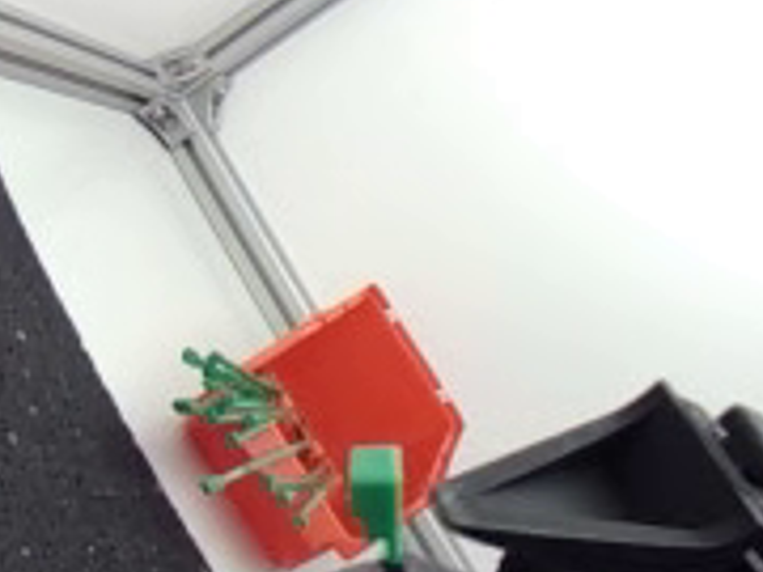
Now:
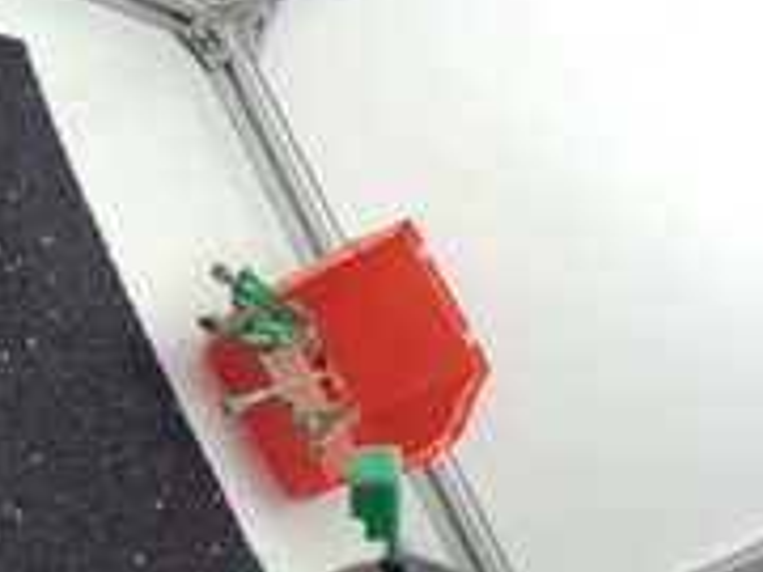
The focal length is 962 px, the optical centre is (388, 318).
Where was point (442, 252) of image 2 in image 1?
[410, 314]
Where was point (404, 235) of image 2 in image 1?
[371, 300]
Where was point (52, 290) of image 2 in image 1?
[29, 384]
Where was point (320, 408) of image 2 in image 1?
[298, 480]
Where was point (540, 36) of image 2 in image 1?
[491, 91]
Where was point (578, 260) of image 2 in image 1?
[545, 310]
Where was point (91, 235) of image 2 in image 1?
[63, 326]
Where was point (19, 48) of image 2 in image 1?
out of view
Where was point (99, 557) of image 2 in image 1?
out of view
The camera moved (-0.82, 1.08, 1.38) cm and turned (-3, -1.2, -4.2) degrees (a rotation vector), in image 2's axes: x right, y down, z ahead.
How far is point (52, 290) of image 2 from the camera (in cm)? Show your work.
Same point in image 1: (29, 384)
Lens distortion: too large to triangulate
Estimated depth ≈ 48.2 cm
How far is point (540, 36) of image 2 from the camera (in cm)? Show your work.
Same point in image 1: (491, 91)
Lens distortion: too large to triangulate
Estimated depth ≈ 86.1 cm
